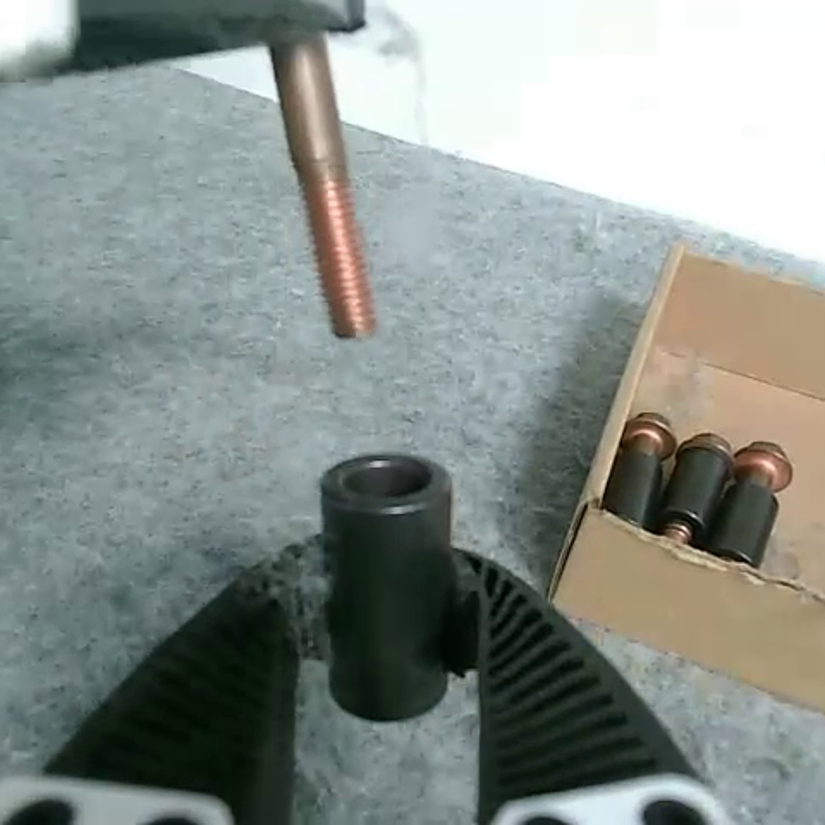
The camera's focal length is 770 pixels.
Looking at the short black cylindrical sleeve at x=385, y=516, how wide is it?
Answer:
0.7 in.
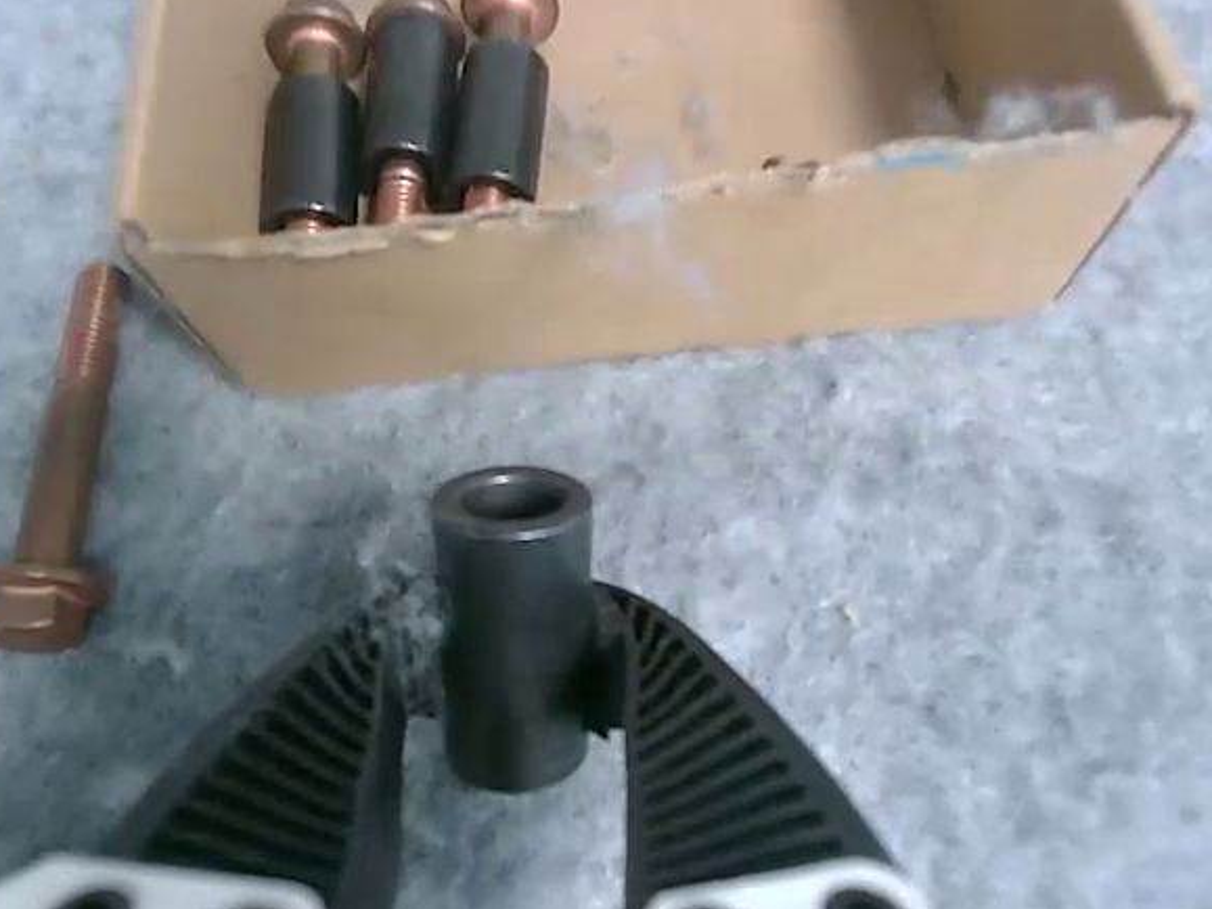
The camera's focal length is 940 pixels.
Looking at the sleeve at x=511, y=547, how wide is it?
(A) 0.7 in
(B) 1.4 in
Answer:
A
